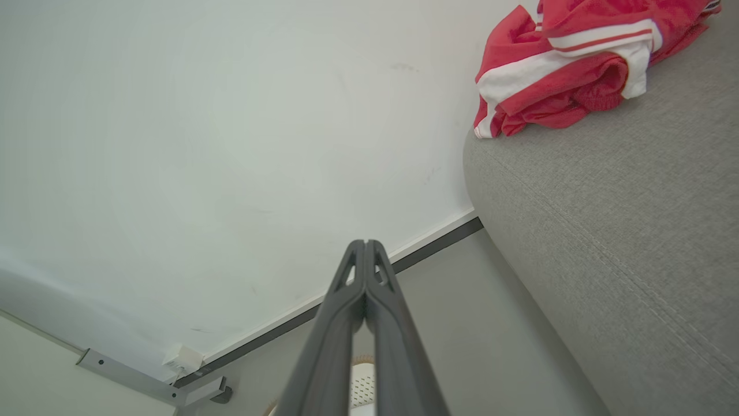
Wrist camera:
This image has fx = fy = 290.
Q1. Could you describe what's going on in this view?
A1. A gripper with its fingers closed points into a room beside a plain white wall with a dark strip along its base. To the right is a large grey fabric-covered surface, with a crumpled red and white garment lying on top. The floor is grey, and some white fixtures and a metal bracket show at the lower left.

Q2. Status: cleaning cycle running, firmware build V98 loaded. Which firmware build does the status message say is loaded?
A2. V98

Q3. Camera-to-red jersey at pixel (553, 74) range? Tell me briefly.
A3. 23.6 centimeters from the camera.

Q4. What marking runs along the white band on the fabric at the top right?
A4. A thin red stripe

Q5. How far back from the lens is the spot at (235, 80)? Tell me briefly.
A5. Somewhere near 49.9 centimeters.

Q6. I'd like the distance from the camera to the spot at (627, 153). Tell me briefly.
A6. That's 21.9 centimeters.

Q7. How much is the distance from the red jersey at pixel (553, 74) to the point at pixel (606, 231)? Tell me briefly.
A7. Around 13.9 centimeters, point to point.

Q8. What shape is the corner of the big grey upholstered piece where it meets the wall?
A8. Rounded

